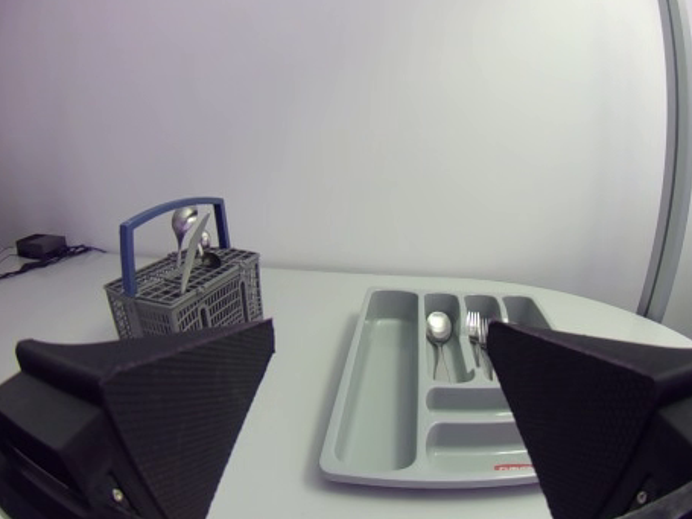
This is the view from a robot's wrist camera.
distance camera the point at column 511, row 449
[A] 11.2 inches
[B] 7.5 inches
[A]
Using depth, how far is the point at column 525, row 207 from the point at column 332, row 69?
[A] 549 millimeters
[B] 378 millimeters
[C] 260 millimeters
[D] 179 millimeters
[A]
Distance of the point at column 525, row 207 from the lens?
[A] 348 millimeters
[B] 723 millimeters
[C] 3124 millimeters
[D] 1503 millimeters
[B]
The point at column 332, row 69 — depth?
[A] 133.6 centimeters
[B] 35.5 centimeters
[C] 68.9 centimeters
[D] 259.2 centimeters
[C]
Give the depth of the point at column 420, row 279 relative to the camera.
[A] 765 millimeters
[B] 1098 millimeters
[A]
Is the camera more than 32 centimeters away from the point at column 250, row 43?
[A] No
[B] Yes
[B]
